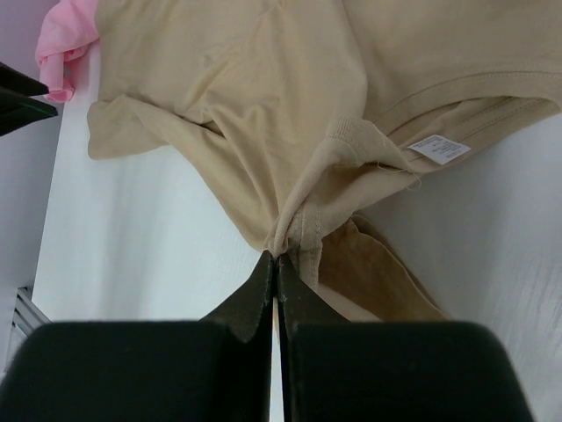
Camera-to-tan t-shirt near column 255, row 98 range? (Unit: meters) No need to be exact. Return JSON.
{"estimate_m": 0.36}
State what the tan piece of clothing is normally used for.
Wearing on the body
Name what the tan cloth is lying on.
A white surface, like a tabletop
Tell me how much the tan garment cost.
The photo doesn't show what the tan garment cost, so I can't tell.
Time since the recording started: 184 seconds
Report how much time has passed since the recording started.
184 seconds
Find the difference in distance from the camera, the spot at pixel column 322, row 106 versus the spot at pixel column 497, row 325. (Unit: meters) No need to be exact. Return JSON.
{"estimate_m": 0.08}
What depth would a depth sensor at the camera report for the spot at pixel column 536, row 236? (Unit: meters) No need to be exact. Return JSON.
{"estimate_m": 0.23}
